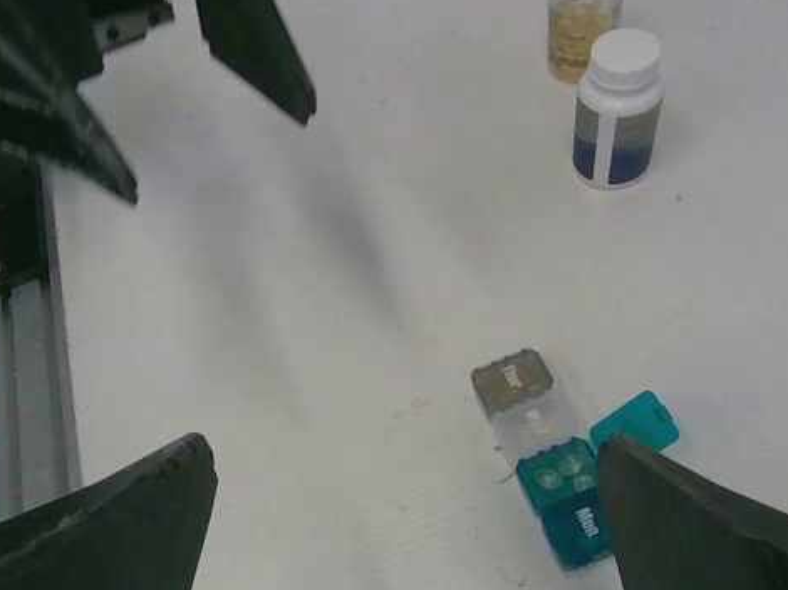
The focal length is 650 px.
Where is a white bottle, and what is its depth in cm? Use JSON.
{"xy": [621, 87], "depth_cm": 36.8}
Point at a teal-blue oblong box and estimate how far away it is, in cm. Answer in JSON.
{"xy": [642, 419], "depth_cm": 30.9}
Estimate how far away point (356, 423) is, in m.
0.376
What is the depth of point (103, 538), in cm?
9.6
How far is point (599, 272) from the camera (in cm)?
40.1
